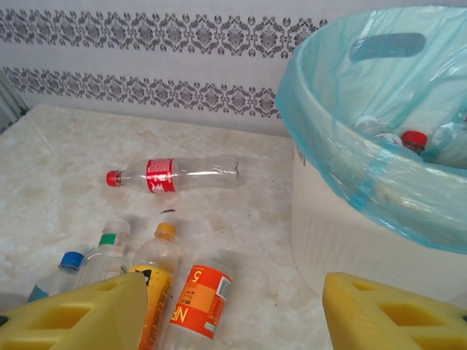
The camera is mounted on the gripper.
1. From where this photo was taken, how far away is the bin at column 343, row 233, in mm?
252mm
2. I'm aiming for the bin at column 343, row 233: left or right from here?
Right
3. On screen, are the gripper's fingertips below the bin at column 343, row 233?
Yes
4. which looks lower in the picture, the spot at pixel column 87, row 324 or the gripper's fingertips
The spot at pixel column 87, row 324
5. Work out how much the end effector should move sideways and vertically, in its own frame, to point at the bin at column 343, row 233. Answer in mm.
Right: 96mm, then down: 81mm
